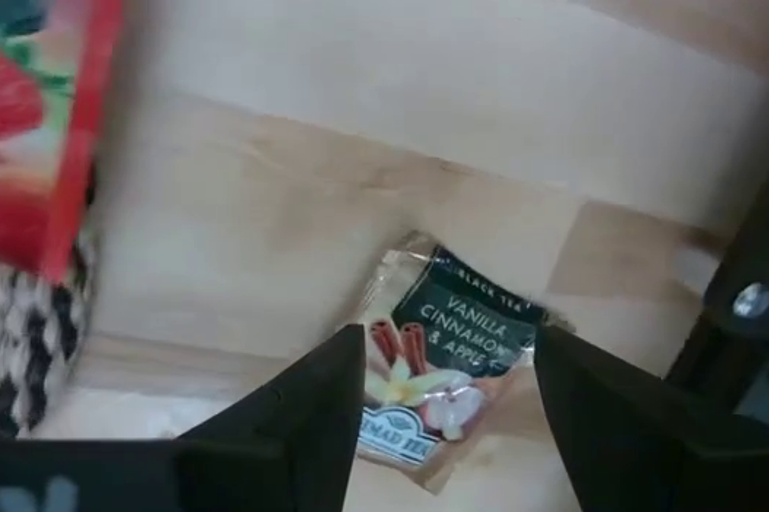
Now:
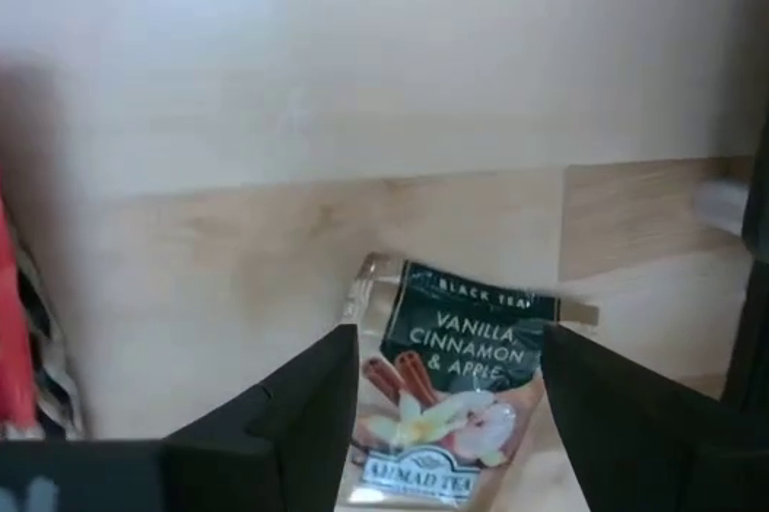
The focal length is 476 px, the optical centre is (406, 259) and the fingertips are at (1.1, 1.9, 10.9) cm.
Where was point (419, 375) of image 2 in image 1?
[417, 346]
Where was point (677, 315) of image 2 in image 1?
[627, 348]
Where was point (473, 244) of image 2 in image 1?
[491, 240]
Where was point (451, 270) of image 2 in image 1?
[467, 257]
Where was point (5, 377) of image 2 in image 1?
[45, 231]
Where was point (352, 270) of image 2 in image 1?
[390, 237]
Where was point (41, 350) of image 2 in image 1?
[80, 216]
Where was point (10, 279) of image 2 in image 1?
[88, 143]
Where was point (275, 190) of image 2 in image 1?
[340, 137]
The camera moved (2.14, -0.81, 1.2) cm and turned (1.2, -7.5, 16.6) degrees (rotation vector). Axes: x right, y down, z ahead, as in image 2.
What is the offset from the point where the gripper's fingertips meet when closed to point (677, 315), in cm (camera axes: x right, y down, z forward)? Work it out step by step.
Match in image 1: (627, 348)
Lens distortion: small
Corrected for the turn = (627, 348) rotated by (-1.2, 7.5, -16.6) degrees = (728, 284)
Shift in x = 728 - 677 = 51 px
Pixels from centre = 728 - 406 = 322 px
Depth = (focal length · move right - pixels from centre · move ahead) / shift = (476 · 2.14 - 322 · 1.2) / 51 = (1018.64 - 386.4) / 51 = 632.24 / 51 = 12.4 cm
Right of the camera = (x - centre x) · depth / focal length = (677 - 406) · 12.4 / 476 = 7.1 cm
Down from the camera = (y - centre y) · depth / focal length = (315 - 259) · 12.4 / 476 = 1.5 cm
From the fingertips = (right, down, depth) - fingertips = (7.1, 1.5, 12.4) - (1.1, 1.9, 10.9) = (6.0, -0.4, 1.5) cm
Between the fingers? no
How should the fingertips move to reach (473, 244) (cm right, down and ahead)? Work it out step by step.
Match in image 1: (491, 240)
Lens distortion: small
Corrected for the turn = (491, 240) rotated by (-1.2, 7.5, -16.6) degrees = (548, 216)
Shift in x = 548 - 473 = 75 px
Pixels from centre = 548 - 406 = 142 px
Depth = (focal length · move right - pixels from centre · move ahead) / shift = (476 · 2.14 - 142 · 1.2) / 75 = (1018.64 - 170.4) / 75 = 848.24 / 75 = 11.3 cm
Right of the camera = (x - centre x) · depth / focal length = (473 - 406) · 11.3 / 476 = 1.6 cm
Down from the camera = (y - centre y) · depth / focal length = (244 - 259) · 11.3 / 476 = -0.4 cm
From the fingertips = (right, down, depth) - fingertips = (1.6, -0.4, 11.3) - (1.1, 1.9, 10.9) = (0.5, -2.3, 0.4) cm
Between the fingers? no
